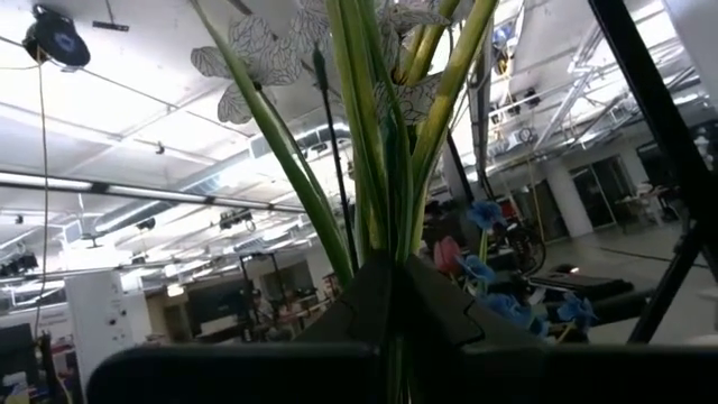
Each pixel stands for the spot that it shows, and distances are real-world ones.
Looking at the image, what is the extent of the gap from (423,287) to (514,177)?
15.627 feet

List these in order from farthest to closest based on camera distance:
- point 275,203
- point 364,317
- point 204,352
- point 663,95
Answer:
1. point 275,203
2. point 663,95
3. point 364,317
4. point 204,352

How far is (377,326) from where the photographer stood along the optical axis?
0.064 metres

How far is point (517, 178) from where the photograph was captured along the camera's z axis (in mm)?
4450

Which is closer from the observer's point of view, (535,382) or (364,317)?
(535,382)

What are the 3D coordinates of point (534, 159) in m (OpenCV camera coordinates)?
(2.125, -0.556, 4.457)

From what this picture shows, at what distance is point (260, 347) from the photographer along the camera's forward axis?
0.035 metres

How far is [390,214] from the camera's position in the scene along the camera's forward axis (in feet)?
0.354

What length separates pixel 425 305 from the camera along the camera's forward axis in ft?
0.241

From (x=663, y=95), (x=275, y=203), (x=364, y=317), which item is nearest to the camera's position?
(x=364, y=317)

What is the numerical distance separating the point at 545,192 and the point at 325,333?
4.879 m

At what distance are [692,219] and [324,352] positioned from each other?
29.75 inches

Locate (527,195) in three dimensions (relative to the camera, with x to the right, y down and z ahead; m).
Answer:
(2.024, -0.113, 4.422)

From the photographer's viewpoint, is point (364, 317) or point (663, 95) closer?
point (364, 317)

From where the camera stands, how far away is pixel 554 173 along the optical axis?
439.4 centimetres

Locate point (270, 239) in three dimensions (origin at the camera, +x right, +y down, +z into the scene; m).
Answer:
(-1.199, 0.454, 4.781)

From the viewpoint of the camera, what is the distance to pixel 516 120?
449.8 centimetres

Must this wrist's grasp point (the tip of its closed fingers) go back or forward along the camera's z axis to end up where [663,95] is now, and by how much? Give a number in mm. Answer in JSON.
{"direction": "forward", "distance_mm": 436}

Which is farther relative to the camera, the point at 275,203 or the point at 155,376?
the point at 275,203

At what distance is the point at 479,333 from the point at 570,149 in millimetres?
5039

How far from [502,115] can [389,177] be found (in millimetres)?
4860

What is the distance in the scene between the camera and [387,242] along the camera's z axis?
108 mm

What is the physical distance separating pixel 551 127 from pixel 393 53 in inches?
195.44

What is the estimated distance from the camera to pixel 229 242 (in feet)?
15.288

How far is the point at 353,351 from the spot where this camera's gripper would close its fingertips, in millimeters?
75

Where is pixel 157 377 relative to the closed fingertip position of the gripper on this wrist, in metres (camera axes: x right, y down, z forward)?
(-0.030, -0.002, -0.074)
